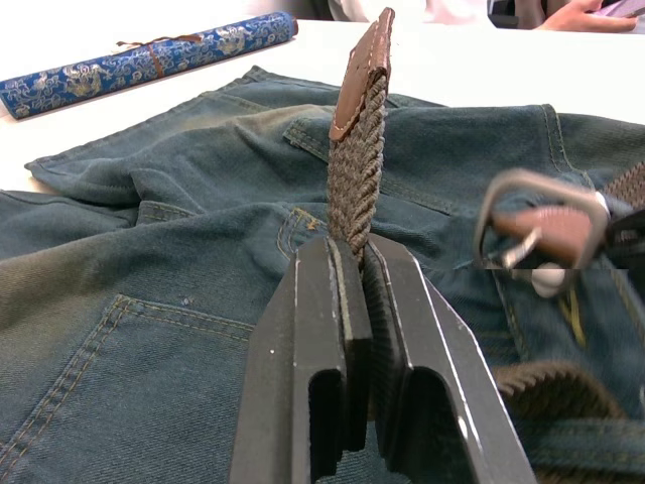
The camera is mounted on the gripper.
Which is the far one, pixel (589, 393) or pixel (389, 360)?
pixel (589, 393)

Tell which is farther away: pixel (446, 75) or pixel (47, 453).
pixel (446, 75)

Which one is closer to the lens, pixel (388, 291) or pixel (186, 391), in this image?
pixel (388, 291)

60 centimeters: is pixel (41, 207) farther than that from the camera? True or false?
false

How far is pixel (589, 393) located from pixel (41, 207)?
34.3 centimeters

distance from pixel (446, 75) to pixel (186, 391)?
40.9 centimeters

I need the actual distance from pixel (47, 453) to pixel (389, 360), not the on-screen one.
15.9 centimeters

